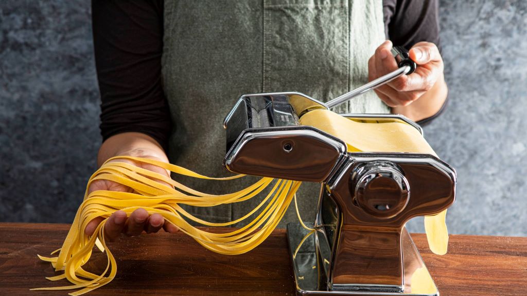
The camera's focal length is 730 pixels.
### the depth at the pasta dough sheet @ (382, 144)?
The pasta dough sheet @ (382, 144) sits about 61.9 centimeters away.

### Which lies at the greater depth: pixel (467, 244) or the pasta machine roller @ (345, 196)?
I'd go with pixel (467, 244).

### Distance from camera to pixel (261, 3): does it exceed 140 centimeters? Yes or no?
No

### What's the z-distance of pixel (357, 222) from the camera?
Pixel (357, 222) sits about 61.6 centimeters away.

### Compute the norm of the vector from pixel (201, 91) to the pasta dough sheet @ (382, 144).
Approximately 35.9 centimeters.

